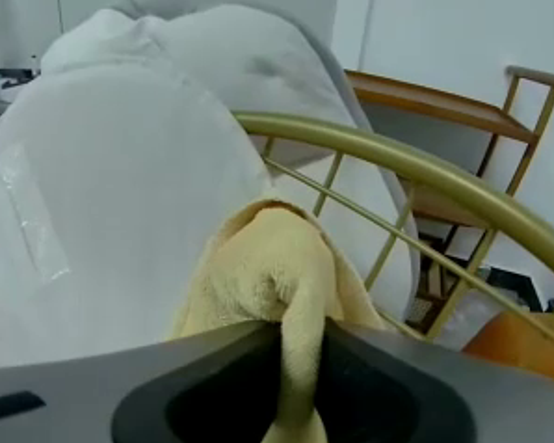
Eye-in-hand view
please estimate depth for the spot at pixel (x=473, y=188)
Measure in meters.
0.090 m.
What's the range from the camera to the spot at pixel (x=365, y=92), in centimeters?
49.4 cm.
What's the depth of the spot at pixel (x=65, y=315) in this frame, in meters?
0.183 m.
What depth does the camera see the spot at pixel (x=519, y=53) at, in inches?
20.2 in.
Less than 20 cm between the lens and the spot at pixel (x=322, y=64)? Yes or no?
No.
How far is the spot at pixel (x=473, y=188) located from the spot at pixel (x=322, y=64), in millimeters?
222 mm.
